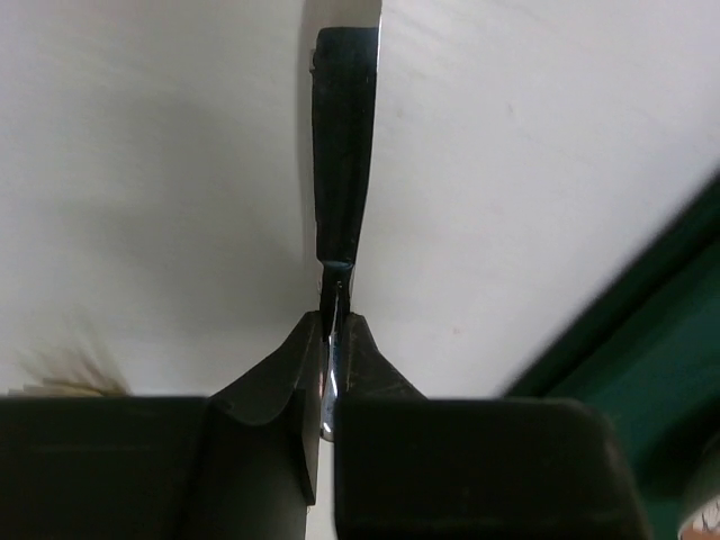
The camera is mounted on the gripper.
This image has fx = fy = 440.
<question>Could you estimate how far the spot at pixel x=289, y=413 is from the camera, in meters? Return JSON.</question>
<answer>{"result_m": 0.070}</answer>
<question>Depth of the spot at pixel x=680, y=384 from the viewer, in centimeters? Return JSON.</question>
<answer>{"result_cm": 20.8}</answer>
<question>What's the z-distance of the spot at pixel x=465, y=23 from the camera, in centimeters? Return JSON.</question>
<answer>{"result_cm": 10.0}</answer>
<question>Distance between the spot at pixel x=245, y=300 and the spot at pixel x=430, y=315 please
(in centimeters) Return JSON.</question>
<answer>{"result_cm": 6.7}</answer>
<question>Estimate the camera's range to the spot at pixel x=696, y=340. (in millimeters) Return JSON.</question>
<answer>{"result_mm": 179}</answer>
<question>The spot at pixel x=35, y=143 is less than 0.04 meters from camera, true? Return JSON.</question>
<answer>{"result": false}</answer>
